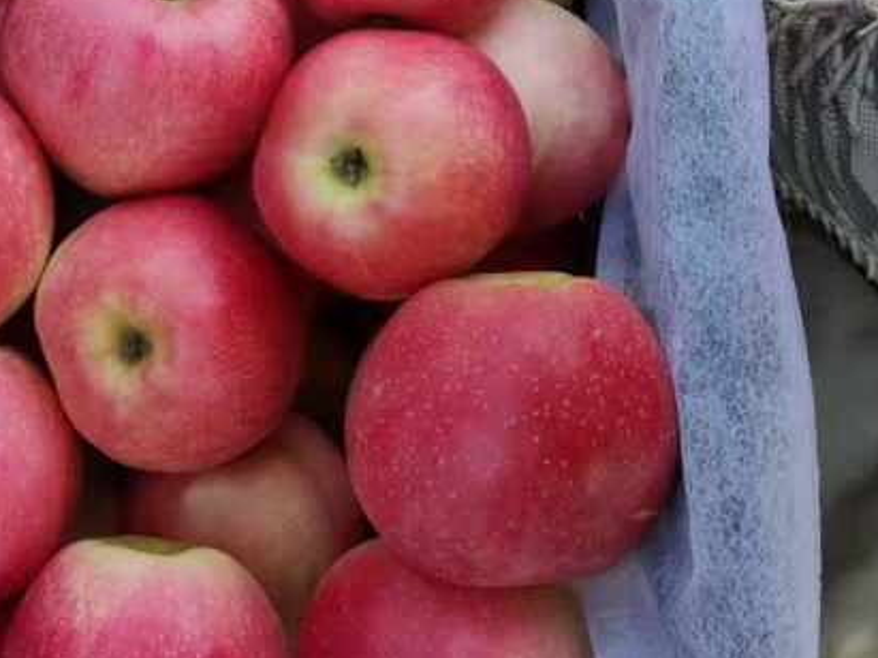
Query: In the real world, how wide is the red apple at (513, 428)?
Result: 84 mm.
Query: how far away is the pile of apple at (129, 90) from the camera in this shot
Result: 725 mm.
Query: Depth to the red apple at (513, 428), please.
Result: 671 mm.
Query: What's the distance from my viewpoint to the white mesh liner at (686, 233)?
Result: 699 mm.
